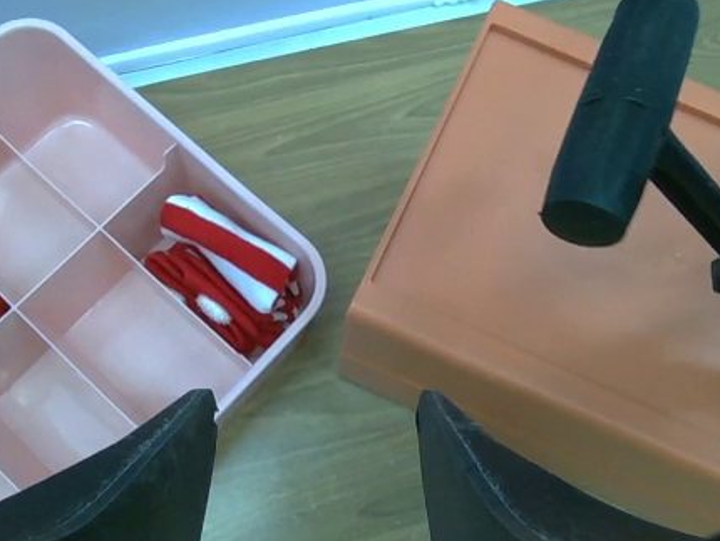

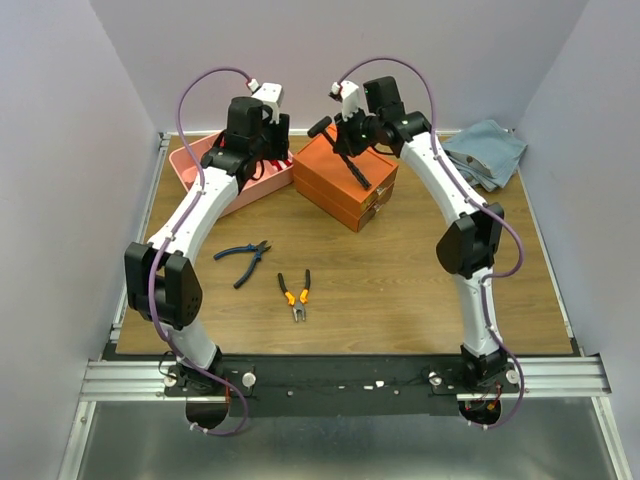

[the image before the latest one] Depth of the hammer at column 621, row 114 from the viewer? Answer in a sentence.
The hammer at column 621, row 114 sits about 0.166 m away.
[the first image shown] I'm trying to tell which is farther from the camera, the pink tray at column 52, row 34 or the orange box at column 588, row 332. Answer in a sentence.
The pink tray is more distant.
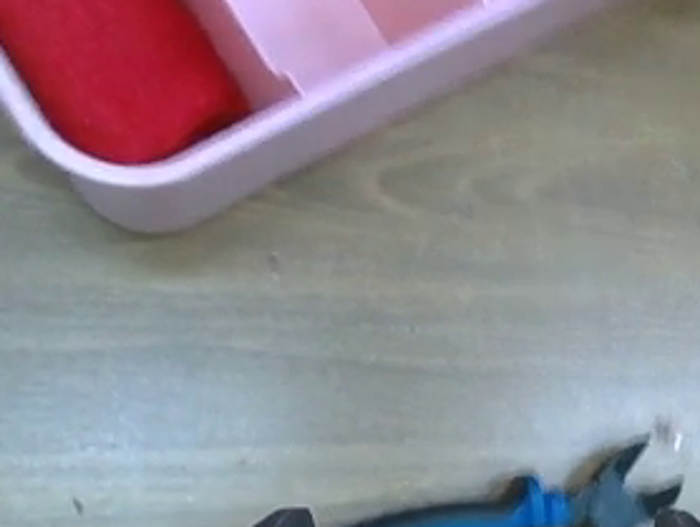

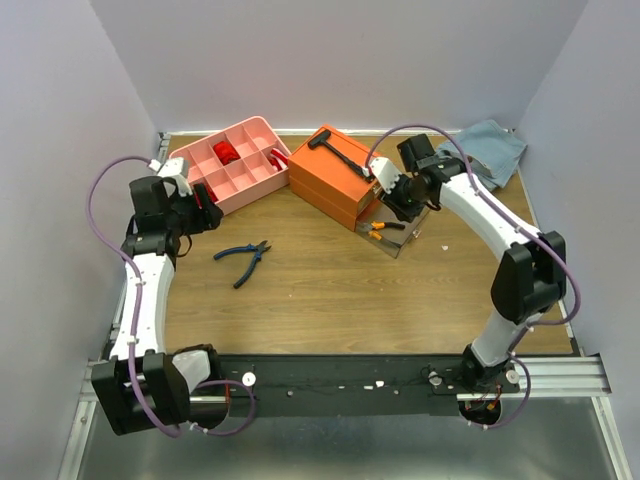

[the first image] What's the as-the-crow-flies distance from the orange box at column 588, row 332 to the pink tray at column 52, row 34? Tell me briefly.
Estimated: 0.316 m.
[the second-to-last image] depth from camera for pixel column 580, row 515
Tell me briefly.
Depth: 0.314 m.
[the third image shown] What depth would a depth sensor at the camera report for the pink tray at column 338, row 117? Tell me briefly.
0.292 m from the camera.
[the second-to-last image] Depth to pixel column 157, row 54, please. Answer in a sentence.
I'd estimate 0.293 m.
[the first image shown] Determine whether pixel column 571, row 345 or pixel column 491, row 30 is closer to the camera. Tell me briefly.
Closer: pixel column 571, row 345
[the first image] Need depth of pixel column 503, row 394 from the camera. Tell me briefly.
About 0.261 m from the camera.
